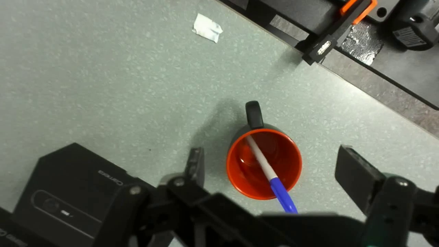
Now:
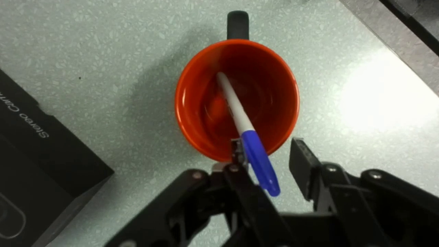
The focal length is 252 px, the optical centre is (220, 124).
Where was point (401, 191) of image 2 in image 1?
on the gripper
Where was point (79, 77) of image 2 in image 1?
[149, 149]
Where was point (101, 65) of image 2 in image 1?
[162, 138]
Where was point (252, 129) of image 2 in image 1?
[276, 176]
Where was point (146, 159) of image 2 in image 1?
hidden
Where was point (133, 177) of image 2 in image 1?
hidden
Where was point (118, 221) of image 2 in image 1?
hidden
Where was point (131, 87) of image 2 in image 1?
[185, 149]
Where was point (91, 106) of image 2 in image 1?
[161, 166]
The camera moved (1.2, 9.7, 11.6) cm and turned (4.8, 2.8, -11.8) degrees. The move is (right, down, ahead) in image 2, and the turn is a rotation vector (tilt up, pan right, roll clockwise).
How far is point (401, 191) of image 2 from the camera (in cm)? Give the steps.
Match in image 1: it moves with the camera, so can't triangulate
Depth by eye: about 10.5 cm
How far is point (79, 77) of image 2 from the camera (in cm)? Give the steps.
Match in image 1: (149, 149)
Lens distortion: small
Corrected for the turn = (149, 149) rotated by (-4.8, -2.8, 11.8) degrees = (129, 154)
Shift in y = 154 - 77 = 77 px
Pixels from centre = 154 - 124 = 30 px
Depth = (focal length * move down - pixels from centre * move ahead) / shift = (252 * 9.7 - 30 * 11.6) / 77 = (2444.4 - 348) / 77 = 2096.4 / 77 = 27.2 cm
